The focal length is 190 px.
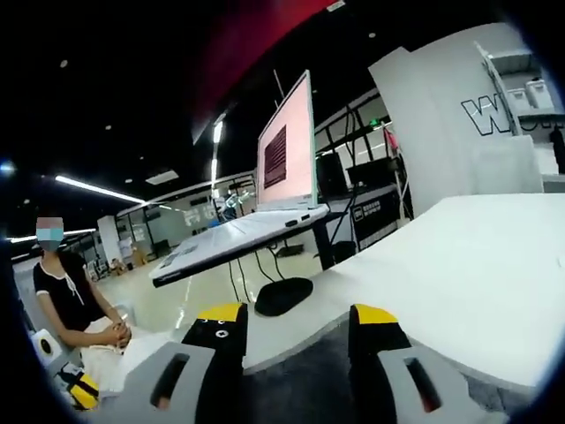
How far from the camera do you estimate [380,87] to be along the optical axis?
76.16 inches

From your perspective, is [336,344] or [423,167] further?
[423,167]

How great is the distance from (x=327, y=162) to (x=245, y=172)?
3.701 meters

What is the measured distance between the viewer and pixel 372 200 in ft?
6.703

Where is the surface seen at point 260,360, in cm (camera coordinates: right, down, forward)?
(-3.6, 15.3, 15.8)

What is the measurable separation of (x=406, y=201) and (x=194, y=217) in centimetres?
546.6

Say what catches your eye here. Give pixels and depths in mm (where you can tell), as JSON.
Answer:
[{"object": "person", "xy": [66, 291]}, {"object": "grey towel", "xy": [300, 375], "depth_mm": 122}]

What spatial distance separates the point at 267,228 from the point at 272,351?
6.19 inches

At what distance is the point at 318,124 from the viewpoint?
4.279 meters

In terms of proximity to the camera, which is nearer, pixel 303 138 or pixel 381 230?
pixel 303 138

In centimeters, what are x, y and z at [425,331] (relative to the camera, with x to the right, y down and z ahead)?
(13.4, 11.3, 12.7)

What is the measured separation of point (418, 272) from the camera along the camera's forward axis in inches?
9.32

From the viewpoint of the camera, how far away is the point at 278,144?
1.258ft

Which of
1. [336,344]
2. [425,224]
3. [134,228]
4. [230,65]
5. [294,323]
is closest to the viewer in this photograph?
[336,344]

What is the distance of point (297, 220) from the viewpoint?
9.66 inches

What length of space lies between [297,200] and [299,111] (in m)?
0.155

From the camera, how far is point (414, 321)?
0.150m

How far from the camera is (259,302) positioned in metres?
0.272
